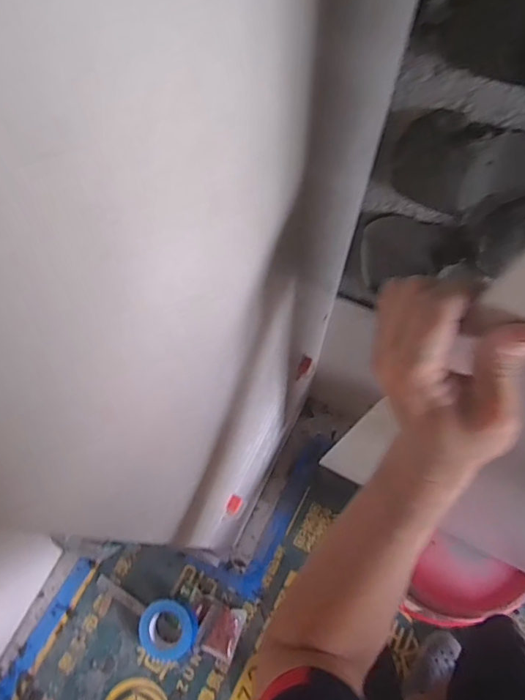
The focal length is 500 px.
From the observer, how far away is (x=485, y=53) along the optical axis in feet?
1.383

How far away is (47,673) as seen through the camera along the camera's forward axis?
1122 millimetres

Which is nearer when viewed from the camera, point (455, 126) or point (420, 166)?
point (455, 126)

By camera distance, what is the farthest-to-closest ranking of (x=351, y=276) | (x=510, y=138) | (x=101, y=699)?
(x=101, y=699)
(x=351, y=276)
(x=510, y=138)

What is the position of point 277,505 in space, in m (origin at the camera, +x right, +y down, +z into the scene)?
(0.039, 0.403, 1.291)

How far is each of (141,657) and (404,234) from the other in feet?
3.553

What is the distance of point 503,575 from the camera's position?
920 mm

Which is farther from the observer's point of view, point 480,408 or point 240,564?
point 240,564

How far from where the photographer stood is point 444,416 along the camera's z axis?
0.270 meters

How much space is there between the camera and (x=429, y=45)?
17.57 inches

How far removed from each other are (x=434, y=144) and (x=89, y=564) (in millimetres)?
1169

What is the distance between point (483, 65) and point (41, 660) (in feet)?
4.513

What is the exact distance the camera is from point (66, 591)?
1197mm

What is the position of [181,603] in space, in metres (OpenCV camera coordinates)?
(-0.192, 0.597, 1.163)

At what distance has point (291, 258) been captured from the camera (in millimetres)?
406

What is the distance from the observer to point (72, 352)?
19.5cm

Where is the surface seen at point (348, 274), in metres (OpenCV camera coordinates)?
(0.144, -0.126, 0.842)

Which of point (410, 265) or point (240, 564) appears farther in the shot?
point (240, 564)

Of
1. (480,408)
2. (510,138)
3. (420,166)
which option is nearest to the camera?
(480,408)

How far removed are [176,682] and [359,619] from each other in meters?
0.991

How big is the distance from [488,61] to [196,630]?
119.5 cm

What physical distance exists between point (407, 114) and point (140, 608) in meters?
1.172

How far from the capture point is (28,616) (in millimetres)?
1164
